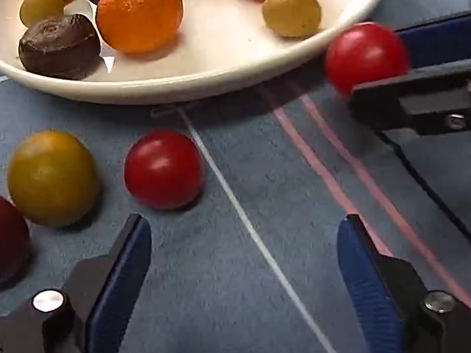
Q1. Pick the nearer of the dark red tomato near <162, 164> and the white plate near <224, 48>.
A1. dark red tomato

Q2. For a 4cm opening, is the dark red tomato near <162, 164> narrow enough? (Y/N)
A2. Y

